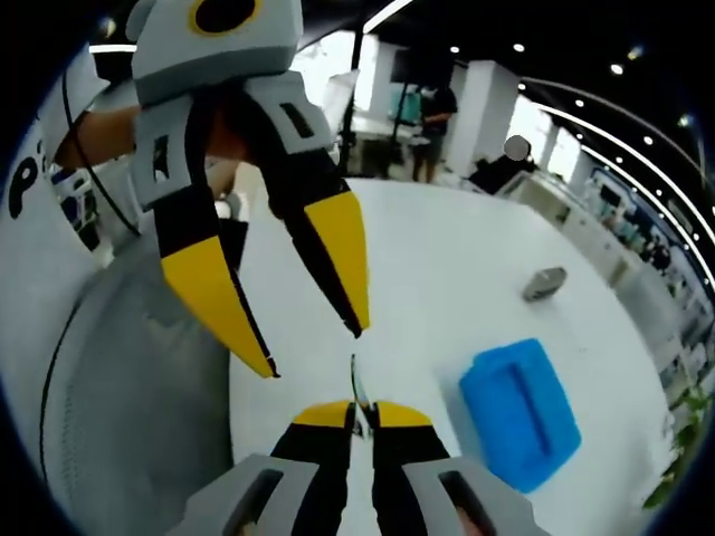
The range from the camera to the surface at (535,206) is 2.524 m.
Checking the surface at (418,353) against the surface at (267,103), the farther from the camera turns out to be the surface at (418,353).
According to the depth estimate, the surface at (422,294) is 0.355 m from the camera.
